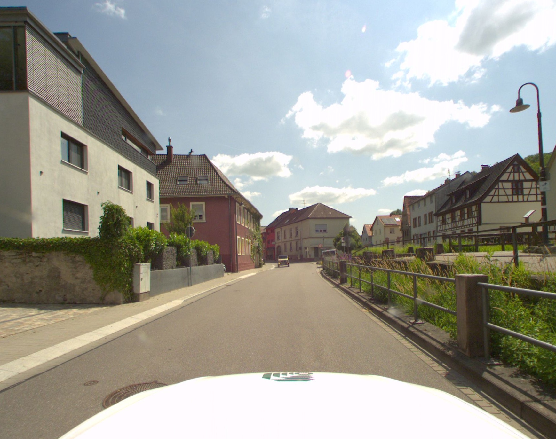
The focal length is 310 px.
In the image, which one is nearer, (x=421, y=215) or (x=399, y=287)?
(x=399, y=287)

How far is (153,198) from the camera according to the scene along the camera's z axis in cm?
2331

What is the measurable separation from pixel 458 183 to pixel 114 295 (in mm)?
50245

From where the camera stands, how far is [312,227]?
6287 cm

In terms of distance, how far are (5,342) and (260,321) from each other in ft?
15.5

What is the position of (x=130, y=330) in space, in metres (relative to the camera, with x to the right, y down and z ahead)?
(-3.13, 2.33, 6.45)

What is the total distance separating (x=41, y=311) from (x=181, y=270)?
7050mm

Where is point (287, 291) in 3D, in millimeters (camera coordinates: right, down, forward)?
(425, 3017, 12806)

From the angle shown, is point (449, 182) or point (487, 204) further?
point (449, 182)

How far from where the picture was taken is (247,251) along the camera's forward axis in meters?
35.5

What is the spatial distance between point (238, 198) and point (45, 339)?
2527 centimetres

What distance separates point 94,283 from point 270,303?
5.58m

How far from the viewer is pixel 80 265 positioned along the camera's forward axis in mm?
9686

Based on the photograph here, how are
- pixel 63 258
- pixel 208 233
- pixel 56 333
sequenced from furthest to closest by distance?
pixel 208 233, pixel 63 258, pixel 56 333

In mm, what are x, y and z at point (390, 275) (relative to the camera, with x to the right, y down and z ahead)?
(3454, 1700, 9304)

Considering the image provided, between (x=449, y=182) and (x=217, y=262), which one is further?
(x=449, y=182)

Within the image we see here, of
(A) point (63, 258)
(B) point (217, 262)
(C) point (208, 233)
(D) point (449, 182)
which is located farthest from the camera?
(D) point (449, 182)

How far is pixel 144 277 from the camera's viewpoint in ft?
35.0

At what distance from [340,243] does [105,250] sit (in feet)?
111

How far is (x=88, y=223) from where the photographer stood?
15053 millimetres

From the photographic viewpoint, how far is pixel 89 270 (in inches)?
382

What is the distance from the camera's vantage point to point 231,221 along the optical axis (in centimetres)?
2951

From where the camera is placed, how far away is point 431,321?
612 cm
